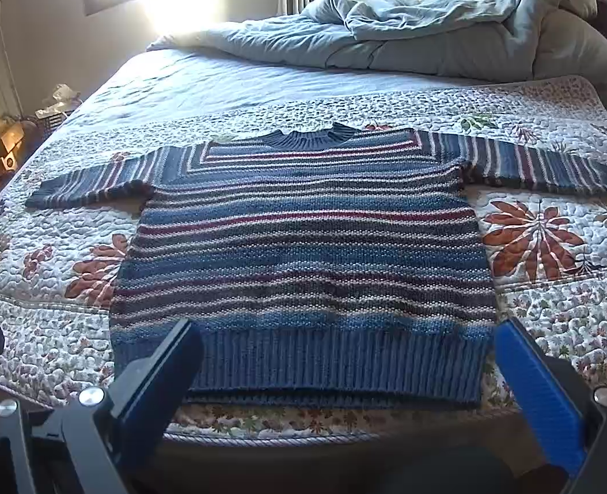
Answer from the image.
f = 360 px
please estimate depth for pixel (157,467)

342 mm.

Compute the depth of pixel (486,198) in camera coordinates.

492 mm.

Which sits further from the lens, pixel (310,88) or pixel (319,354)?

Pixel (310,88).

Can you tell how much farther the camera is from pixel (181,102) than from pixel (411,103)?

251 mm.

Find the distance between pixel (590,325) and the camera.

320 mm.

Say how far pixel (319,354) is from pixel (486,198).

351 mm.

